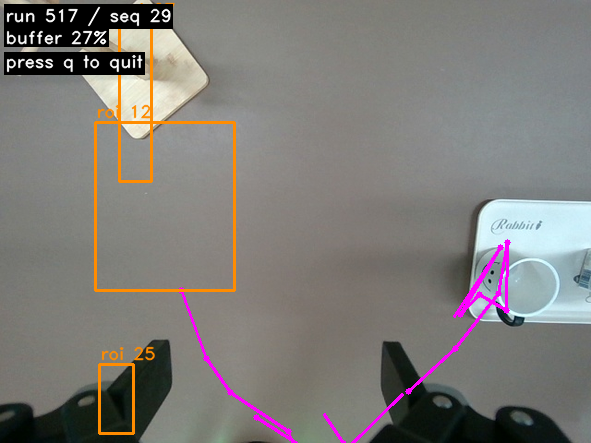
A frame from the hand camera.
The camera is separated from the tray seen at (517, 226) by 61.8 centimeters.
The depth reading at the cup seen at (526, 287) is 60.1 centimeters.
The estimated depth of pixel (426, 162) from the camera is 60.1 centimeters.
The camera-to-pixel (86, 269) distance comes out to 63.8 centimeters.
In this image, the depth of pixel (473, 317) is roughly 65.2 centimeters.
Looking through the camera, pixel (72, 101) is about 58.5 centimeters away.
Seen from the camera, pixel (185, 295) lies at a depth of 64.6 centimeters.
